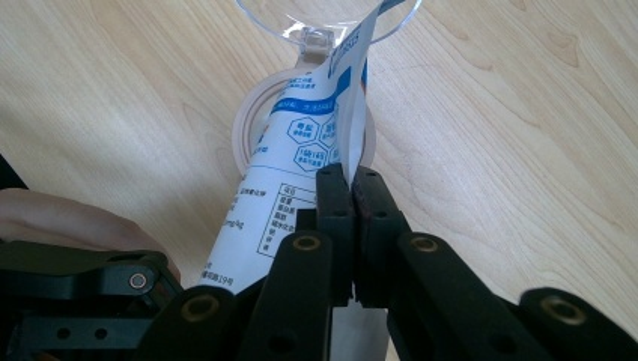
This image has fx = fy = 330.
> how far away is the surface at [453, 30] from the camera in this shot
A: 27.9 centimeters B: 50.4 centimeters
A: 27.9 centimeters
> is the camera less than 6 centimeters away from the surface at [379, 190]
A: No B: Yes
A: No
> From the camera's point of view, is the surface at [33, 343] or the surface at [53, 30] farther away?
A: the surface at [33, 343] B: the surface at [53, 30]
B: the surface at [53, 30]
> At what distance from the camera does the surface at [604, 84] appear?
A: 28.3 centimeters B: 13.8 centimeters C: 6.8 centimeters D: 3.3 centimeters
A: 28.3 centimeters
> what depth is the surface at [173, 292] at
A: 16.8 centimeters B: 11.3 centimeters C: 7.6 centimeters D: 5.1 centimeters
B: 11.3 centimeters
> What is the depth value of the surface at [130, 254]?
A: 10.9 centimeters B: 6.9 centimeters
A: 10.9 centimeters
